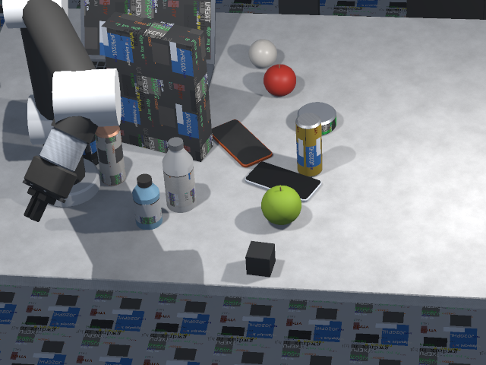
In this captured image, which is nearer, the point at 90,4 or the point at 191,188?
the point at 191,188

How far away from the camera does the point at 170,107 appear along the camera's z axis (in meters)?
3.293

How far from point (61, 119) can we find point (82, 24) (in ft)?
3.022

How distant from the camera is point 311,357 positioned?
12.713 ft

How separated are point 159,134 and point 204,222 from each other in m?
0.260

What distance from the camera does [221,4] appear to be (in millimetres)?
5134

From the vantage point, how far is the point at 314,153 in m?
3.254

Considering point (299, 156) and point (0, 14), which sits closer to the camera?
point (299, 156)

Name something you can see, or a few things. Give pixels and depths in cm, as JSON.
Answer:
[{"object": "box", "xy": [160, 83], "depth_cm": 326.3}, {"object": "phone", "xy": [282, 176], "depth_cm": 328.8}]

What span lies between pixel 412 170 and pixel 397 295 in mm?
377

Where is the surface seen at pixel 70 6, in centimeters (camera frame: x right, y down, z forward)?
(-56.8, -57.8, 517.0)

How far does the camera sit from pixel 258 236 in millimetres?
3158

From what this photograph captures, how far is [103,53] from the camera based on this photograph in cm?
364.6

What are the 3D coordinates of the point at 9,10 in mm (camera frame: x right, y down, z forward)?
(-434, -319, 2919)

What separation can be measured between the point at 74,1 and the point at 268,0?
0.641 meters

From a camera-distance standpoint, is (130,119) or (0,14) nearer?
(130,119)

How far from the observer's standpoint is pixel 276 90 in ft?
11.435

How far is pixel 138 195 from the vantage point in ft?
10.314
